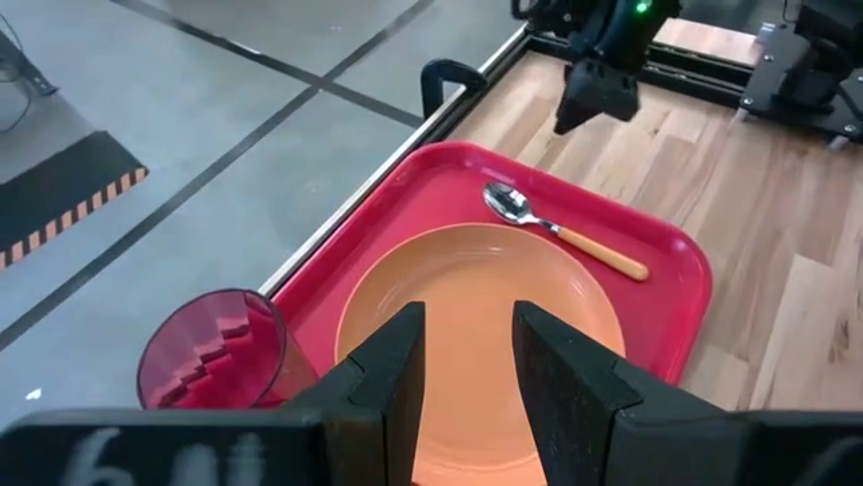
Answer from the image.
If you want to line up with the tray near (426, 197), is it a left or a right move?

left

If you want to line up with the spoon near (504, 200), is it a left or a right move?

right

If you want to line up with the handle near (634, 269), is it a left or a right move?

right

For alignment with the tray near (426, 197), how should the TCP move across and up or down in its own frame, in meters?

0.021 m left, 0.068 m down

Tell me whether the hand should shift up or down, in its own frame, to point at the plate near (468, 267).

down

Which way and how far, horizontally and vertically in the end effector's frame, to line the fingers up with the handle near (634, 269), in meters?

0.188 m right, 0.114 m down

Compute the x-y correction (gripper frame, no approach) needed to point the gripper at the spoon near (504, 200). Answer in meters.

0.068 m right, 0.064 m down

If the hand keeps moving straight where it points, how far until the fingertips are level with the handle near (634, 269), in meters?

0.305 m

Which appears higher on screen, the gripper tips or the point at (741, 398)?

the gripper tips

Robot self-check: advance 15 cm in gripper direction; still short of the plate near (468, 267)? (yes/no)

yes

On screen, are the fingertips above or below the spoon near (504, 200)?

below

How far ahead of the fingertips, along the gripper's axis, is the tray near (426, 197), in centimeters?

41.5 cm

